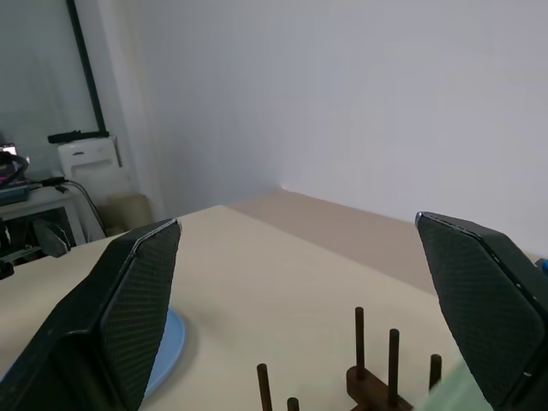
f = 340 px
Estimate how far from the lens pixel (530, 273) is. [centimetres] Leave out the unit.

6.4

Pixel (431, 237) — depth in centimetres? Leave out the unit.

9.4

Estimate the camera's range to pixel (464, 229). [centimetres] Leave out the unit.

7.9

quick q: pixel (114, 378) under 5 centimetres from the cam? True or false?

False

